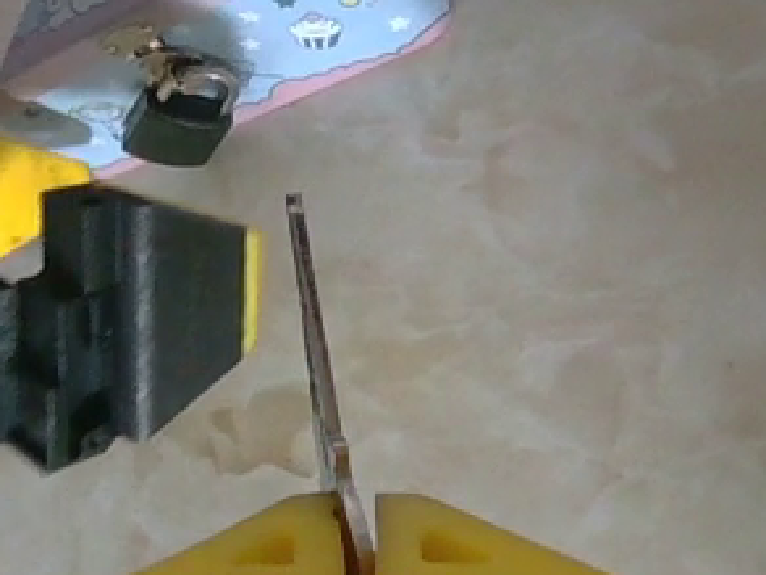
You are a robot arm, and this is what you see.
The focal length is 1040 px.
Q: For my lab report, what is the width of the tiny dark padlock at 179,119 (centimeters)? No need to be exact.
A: 3 cm
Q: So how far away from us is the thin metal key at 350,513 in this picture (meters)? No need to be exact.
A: 0.09 m
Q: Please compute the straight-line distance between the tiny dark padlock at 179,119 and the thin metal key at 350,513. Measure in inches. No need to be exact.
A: 11 in
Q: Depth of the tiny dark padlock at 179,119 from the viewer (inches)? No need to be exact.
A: 14 in
